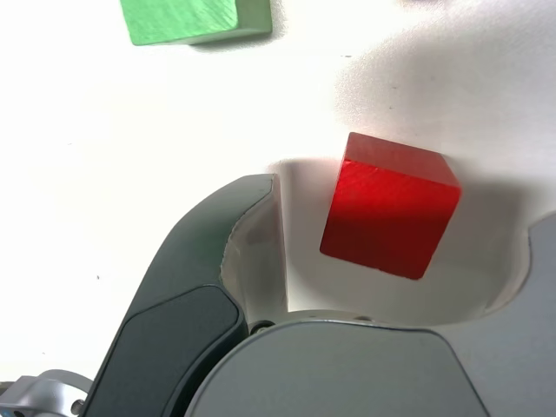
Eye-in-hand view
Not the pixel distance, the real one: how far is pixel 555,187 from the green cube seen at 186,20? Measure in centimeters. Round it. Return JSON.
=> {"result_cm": 15}
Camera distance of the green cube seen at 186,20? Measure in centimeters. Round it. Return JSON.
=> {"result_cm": 11}
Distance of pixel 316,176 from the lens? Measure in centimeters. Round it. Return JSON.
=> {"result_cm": 16}
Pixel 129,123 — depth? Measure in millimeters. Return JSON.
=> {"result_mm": 174}
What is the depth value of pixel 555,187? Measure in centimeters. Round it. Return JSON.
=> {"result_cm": 14}
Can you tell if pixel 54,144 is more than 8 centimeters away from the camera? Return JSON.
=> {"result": true}
